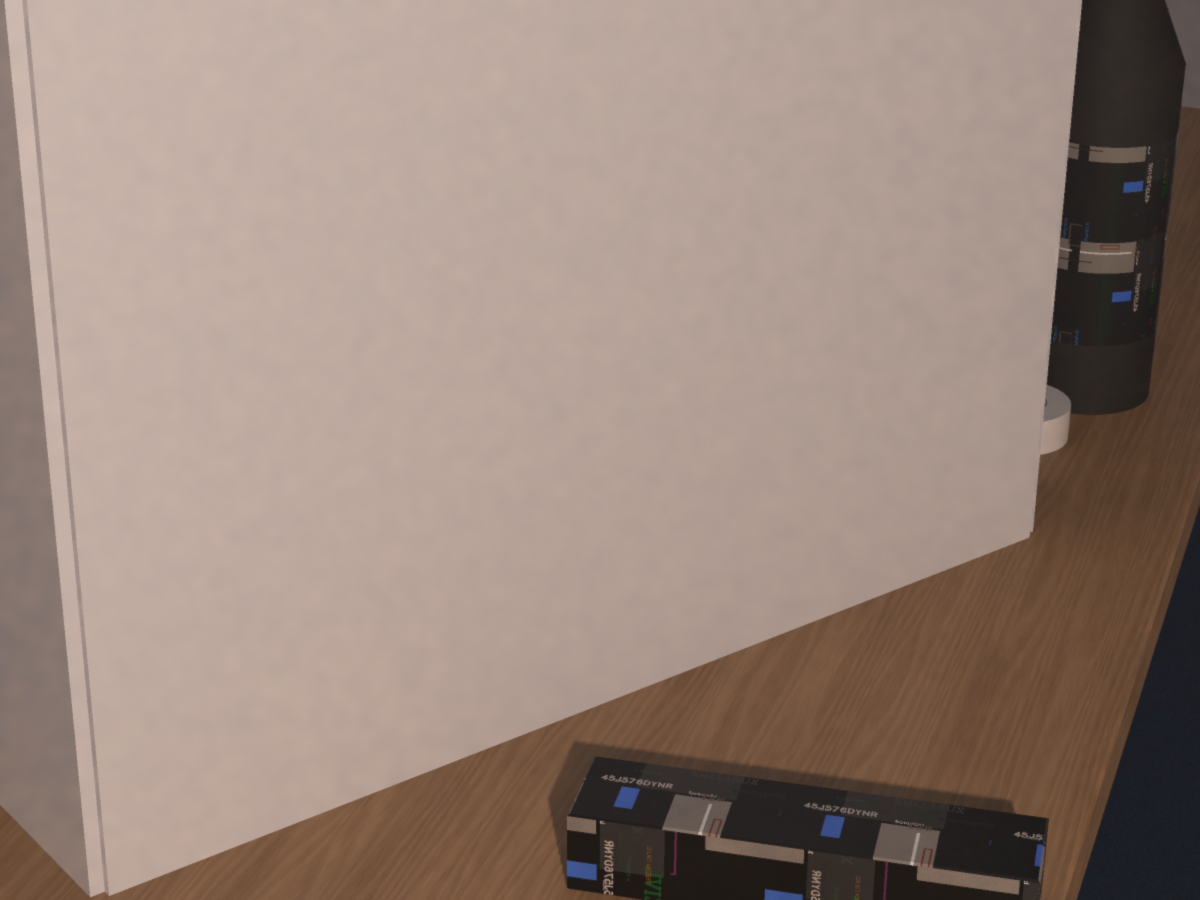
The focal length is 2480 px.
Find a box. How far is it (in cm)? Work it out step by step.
Position in the image: (788, 841)
Endpoints: (567, 821), (1041, 885)
Size in the image = sqrt((1041 - 567)**2 + (885 - 821)**2) = 478 px
Real size ~ 17.4 cm
Depth = focal length * real size / size in the image = 2480 * 17.4 / 478 = 90.3 cm
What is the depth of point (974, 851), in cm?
90.2
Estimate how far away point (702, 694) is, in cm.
106.7
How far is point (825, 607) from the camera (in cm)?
112.7
